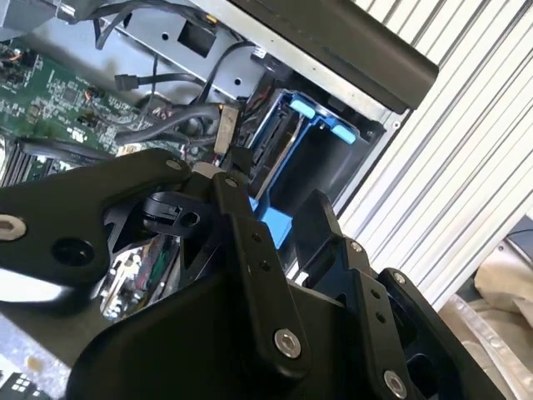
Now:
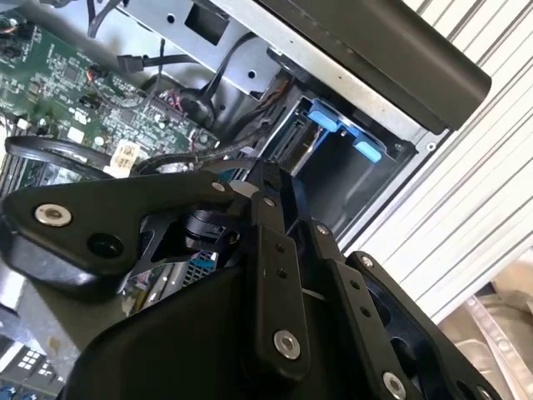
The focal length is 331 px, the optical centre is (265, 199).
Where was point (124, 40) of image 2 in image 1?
[119, 65]
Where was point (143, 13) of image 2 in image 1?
[141, 33]
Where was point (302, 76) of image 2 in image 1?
[283, 74]
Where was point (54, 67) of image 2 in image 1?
[54, 90]
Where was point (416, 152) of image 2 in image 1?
[384, 130]
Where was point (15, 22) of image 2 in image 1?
[19, 51]
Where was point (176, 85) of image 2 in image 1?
[168, 103]
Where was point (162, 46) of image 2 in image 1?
[155, 67]
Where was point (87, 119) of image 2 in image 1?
[84, 137]
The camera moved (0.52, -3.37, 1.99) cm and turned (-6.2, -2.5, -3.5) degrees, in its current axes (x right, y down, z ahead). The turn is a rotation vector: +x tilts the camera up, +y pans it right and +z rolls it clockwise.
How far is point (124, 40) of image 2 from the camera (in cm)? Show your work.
Same point in image 1: (119, 65)
Lens distortion: small
Corrected for the turn = (119, 65) rotated by (6.2, 2.5, 3.5) degrees = (139, 15)
Parallax in y = 15 - 40 = -25 px
Pixels from centre = 15 - 199 = -184 px
Depth = (focal length · move down - pixels from centre · move ahead) / parallax = (331 · (-3.37) - (-184) · 1.99) / (-25) = (-1115.47 - (-366.16)) / (-25) = -749.31 / (-25) = 30.0 cm
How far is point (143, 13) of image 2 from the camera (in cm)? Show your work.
Same point in image 1: (141, 33)
Lens distortion: small
Corrected for the turn = (141, 33) rotated by (6.2, 2.5, 3.5) degrees = (162, -19)
Parallax in y = -19 - 13 = -32 px
Pixels from centre = -19 - 199 = -218 px
Depth = (focal length · move down - pixels from centre · move ahead) / parallax = (331 · (-3.37) - (-218) · 1.99) / (-32) = (-1115.47 - (-433.82)) / (-32) = -681.65 / (-32) = 21.3 cm
